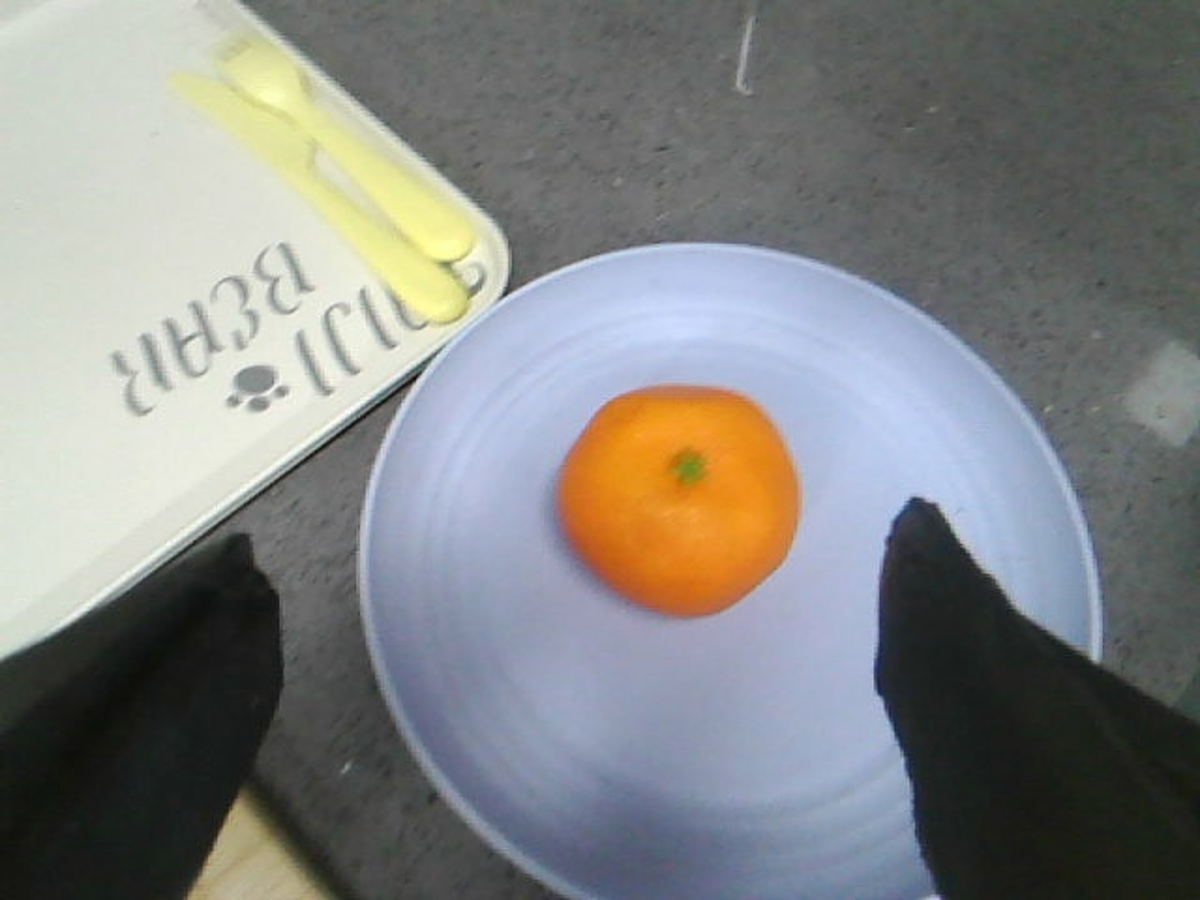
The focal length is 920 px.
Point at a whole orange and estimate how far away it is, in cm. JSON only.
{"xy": [679, 497], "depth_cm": 25.5}
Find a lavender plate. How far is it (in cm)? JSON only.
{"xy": [490, 694], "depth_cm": 28.7}
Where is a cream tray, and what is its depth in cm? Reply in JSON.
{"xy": [111, 244], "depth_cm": 35.5}
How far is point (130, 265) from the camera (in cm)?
35.1
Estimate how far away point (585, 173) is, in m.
0.38
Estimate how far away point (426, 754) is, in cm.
25.3
